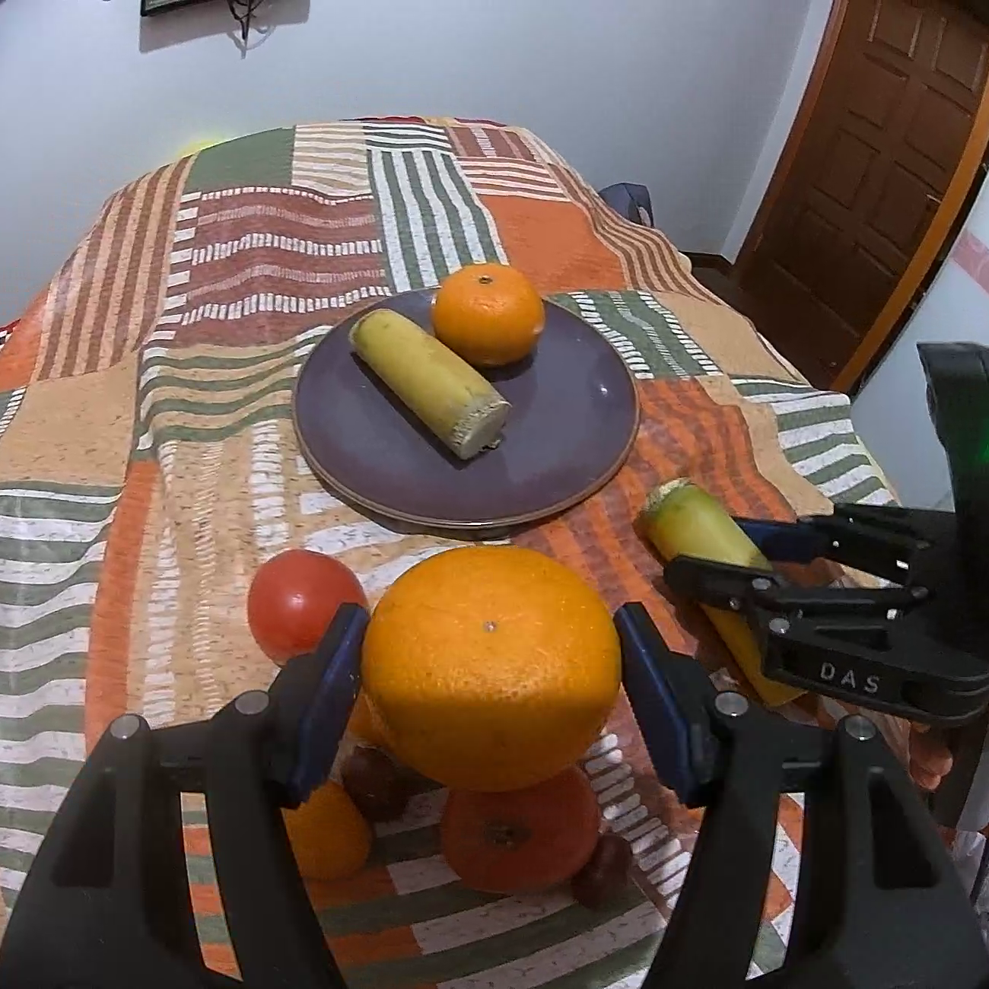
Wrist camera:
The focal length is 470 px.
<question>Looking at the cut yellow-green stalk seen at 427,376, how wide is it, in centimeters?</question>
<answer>3.6 centimetres.</answer>
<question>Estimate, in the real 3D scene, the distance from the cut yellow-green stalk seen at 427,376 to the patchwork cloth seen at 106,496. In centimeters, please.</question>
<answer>19.5 centimetres.</answer>
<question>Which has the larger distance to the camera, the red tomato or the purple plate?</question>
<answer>The purple plate.</answer>
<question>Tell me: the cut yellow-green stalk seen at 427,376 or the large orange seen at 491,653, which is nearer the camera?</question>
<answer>The large orange.</answer>
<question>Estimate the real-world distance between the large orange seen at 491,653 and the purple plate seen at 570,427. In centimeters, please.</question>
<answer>18.2 centimetres.</answer>
